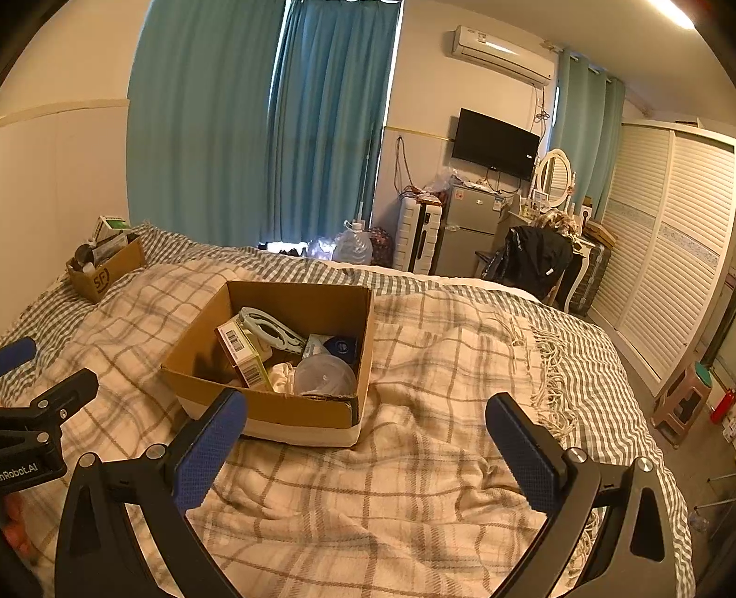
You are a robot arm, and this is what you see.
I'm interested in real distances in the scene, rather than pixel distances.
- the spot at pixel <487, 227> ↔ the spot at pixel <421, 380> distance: 198.6 cm.
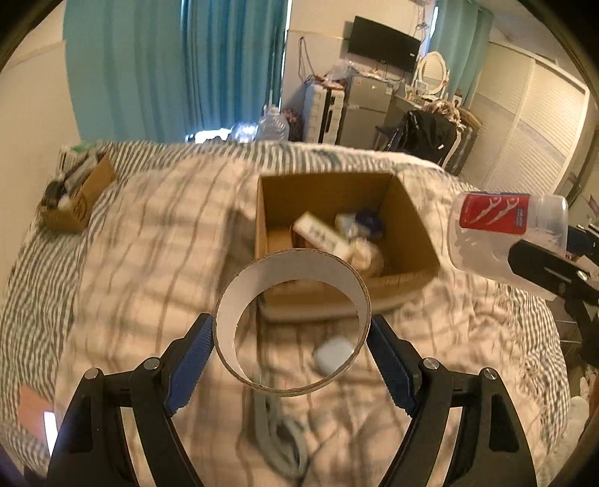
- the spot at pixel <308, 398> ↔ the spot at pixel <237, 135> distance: 209.3 cm.
